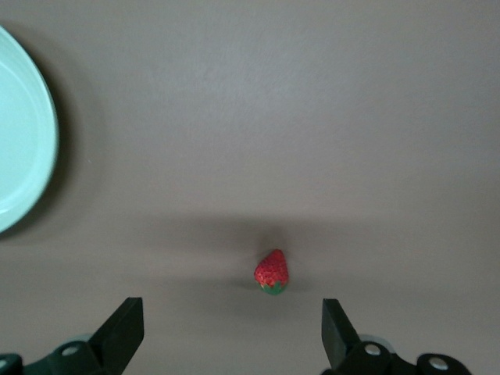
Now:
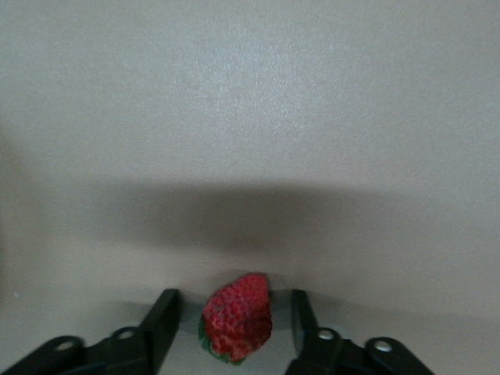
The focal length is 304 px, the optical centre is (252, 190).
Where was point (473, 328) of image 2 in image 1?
[348, 164]
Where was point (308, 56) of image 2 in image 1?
[242, 14]
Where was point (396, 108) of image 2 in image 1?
[292, 39]
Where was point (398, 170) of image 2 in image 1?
[296, 73]
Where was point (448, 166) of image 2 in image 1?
[323, 70]
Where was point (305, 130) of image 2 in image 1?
[244, 54]
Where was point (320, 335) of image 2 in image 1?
on the gripper
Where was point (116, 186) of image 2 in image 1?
[142, 91]
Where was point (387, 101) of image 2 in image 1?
[286, 35]
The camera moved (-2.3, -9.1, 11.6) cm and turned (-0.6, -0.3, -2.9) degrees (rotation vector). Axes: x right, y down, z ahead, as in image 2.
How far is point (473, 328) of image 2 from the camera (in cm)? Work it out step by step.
In image 1: (348, 164)
Lens distortion: small
With the camera's turn undone = (348, 164) rotated by (0.6, 0.3, 2.9) degrees = (351, 166)
Parallax in y = 166 − 328 = -162 px
Pixels from centre = 166 − 190 = -24 px
Depth = (focal length × move down − pixels from centre × move ahead) ÷ parallax = (304 × (-9.1) − (-24) × 11.6) ÷ (-162) = (-2766.4 − (-278.4)) ÷ (-162) = -2488 ÷ (-162) = 15.4 cm
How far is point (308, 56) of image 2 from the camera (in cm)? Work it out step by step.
In image 1: (242, 14)
Lens distortion: small
With the camera's turn undone = (242, 14) rotated by (0.6, 0.3, 2.9) degrees = (253, 9)
Parallax in x = 253 − 308 = -55 px
Pixels from centre = 253 − 252 = 1 px
Depth = (focal length × move right − pixels from centre × move ahead) ÷ parallax = (304 × (-2.3) − 1 × 11.6) ÷ (-55) = (-699.2 − 11.6) ÷ (-55) = -710.8 ÷ (-55) = 12.9 cm
